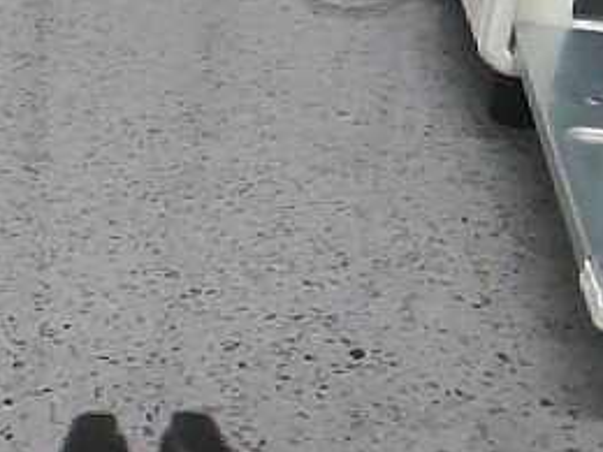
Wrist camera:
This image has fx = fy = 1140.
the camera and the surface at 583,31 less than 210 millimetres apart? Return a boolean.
false
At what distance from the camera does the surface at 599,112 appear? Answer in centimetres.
33.9 centimetres
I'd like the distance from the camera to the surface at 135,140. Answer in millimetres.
380 millimetres
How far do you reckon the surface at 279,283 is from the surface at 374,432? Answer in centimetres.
6.1 centimetres
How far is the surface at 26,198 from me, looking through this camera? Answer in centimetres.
33.7 centimetres
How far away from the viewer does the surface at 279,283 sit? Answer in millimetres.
312 millimetres
